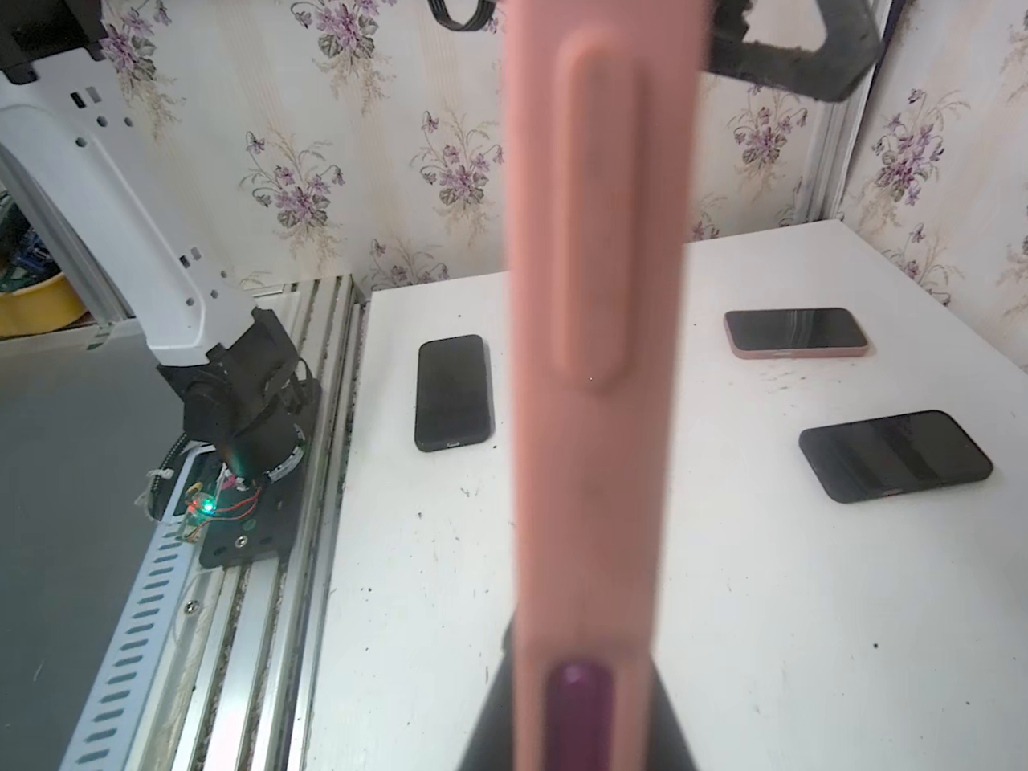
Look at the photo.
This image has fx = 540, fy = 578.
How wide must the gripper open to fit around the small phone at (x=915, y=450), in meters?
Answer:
0.073 m
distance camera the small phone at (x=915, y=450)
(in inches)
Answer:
19.3 in
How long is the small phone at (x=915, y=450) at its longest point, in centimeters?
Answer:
15.4 cm
